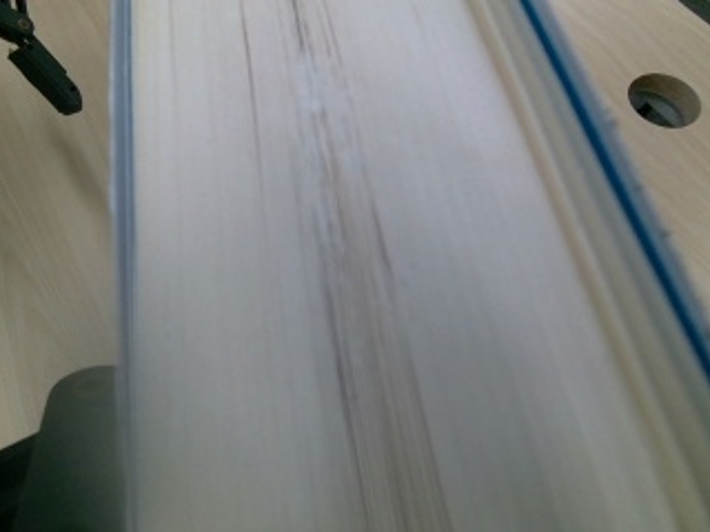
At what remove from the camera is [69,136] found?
326mm

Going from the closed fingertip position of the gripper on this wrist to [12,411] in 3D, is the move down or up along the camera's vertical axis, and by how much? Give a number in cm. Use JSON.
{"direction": "down", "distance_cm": 7.6}

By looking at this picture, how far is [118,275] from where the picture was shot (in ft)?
0.945

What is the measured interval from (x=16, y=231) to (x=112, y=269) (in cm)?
7.3

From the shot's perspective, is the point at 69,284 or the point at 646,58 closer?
the point at 69,284

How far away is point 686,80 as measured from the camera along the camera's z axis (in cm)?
37.3

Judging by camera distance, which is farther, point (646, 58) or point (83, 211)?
point (646, 58)

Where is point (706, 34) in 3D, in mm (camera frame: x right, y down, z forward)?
(269, -179, 392)

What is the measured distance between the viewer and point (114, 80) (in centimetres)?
33.7

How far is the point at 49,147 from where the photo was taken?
32.2 centimetres

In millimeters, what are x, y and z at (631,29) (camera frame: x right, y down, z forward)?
(213, -184, 390)

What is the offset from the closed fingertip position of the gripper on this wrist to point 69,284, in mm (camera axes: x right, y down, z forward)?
(-176, 5, 172)

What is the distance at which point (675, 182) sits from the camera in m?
0.337

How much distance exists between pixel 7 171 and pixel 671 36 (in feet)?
1.643

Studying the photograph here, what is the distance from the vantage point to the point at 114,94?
1.091 ft

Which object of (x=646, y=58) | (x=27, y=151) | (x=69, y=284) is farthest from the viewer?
(x=646, y=58)

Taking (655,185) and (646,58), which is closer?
(655,185)

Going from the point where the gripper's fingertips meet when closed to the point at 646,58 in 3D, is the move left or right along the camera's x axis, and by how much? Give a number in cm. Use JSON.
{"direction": "right", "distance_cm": 21.9}

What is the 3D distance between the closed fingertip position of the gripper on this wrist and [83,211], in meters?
0.265

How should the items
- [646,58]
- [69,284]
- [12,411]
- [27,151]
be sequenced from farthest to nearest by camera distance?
1. [646,58]
2. [27,151]
3. [69,284]
4. [12,411]

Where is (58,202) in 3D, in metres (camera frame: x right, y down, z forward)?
(-0.198, -0.042, 0.306)

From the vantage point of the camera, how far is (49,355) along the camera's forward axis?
0.268m

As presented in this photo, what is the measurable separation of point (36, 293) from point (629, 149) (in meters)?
0.401

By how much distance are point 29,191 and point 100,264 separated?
0.261 feet

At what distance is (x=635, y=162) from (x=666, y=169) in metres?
0.020

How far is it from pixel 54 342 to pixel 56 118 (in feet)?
0.553

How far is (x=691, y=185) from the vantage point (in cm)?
33.7
